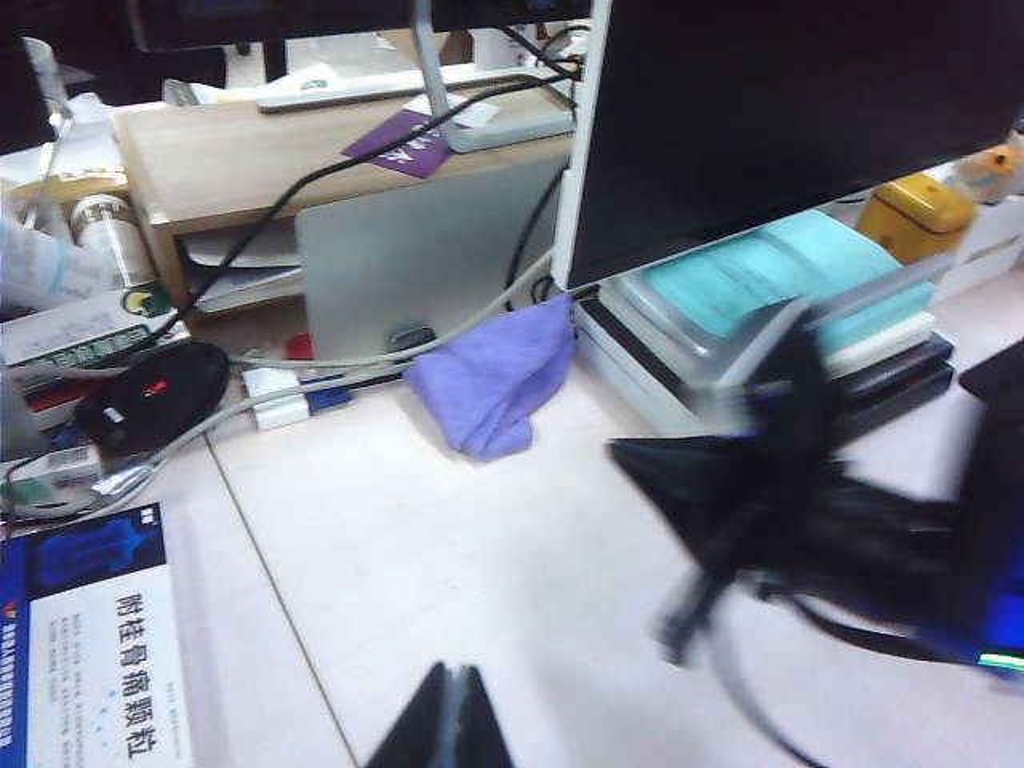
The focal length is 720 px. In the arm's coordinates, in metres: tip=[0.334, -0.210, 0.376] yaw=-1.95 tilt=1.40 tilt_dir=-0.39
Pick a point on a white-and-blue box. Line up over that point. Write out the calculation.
White-and-blue box: pixel (96, 674)
Where the gripper would land: below the picture
Gap right in the picture ≈ -0.219 m
Gap up in the picture ≈ 0.164 m
Picture right, in the arm's axes = (cos(yaw), sin(yaw)) = (cos(-1.95), sin(-1.95)) = (-0.370, -0.929)
Picture up, in the arm's axes = (-sin(yaw), cos(yaw)) = (0.929, -0.370)
Move = gap right · picture right + gap up · picture up = -0.219 · (-0.370, -0.929) + 0.164 · (0.929, -0.370) = (0.233, 0.143) m
Goal = tip + move = (0.334, -0.210) + (0.233, 0.143) = (0.567, -0.067) m
Length of the move = √(0.233² + 0.143²) = 0.273 m
Lined up before the move (within 0.02 m)? 0.273 ≥ 0.02, so no
